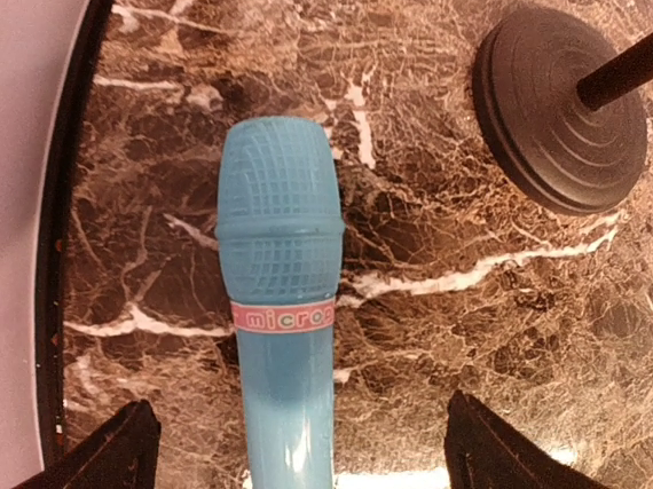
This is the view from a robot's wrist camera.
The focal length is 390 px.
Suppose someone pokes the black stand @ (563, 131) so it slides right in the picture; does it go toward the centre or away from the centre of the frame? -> away from the centre
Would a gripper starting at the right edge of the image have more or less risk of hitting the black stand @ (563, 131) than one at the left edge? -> more
